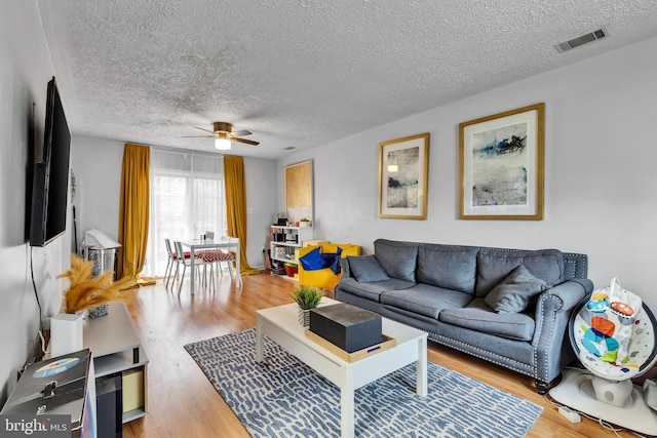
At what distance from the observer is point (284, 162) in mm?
6594

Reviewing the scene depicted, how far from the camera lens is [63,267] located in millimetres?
3277

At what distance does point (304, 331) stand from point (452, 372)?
1.24 metres

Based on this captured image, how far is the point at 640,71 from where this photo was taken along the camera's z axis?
2281 mm

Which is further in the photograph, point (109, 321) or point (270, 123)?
point (270, 123)

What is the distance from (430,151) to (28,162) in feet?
11.6

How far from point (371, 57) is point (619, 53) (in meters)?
1.92

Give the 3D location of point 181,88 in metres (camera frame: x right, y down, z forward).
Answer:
(-1.44, -1.28, 2.97)

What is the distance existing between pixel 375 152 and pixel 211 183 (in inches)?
135

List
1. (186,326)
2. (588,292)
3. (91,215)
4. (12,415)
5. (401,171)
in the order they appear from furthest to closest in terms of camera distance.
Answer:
(91,215) → (401,171) → (186,326) → (588,292) → (12,415)

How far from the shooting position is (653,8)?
190 centimetres

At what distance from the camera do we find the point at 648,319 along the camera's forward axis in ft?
6.29

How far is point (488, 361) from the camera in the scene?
2455 mm

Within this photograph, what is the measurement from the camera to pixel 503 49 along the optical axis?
235cm

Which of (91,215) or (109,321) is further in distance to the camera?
(91,215)

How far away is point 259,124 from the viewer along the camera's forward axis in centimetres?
421

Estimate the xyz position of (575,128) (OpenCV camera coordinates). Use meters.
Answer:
(2.11, -0.77, 2.59)

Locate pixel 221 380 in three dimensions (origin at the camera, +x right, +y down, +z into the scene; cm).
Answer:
(-79, 118, 223)

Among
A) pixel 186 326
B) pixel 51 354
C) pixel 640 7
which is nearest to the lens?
pixel 51 354

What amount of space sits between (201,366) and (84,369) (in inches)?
56.1

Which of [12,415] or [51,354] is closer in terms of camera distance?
[12,415]

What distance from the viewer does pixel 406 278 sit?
11.5 feet

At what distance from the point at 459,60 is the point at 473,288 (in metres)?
2.10
